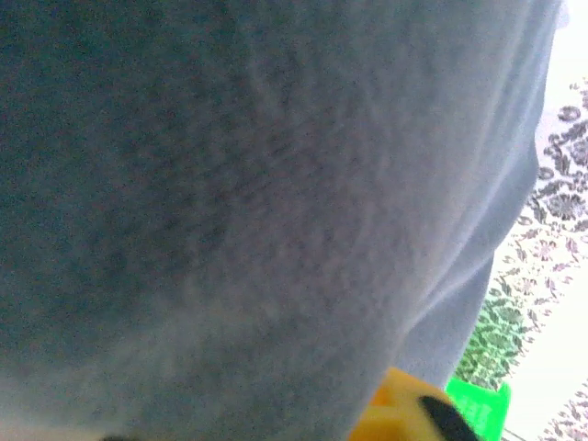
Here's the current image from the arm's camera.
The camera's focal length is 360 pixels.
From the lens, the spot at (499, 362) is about 0.518 metres away.
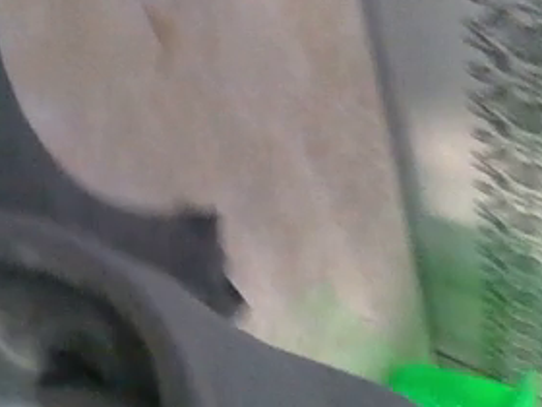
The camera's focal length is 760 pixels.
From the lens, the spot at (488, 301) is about 0.673 metres away.
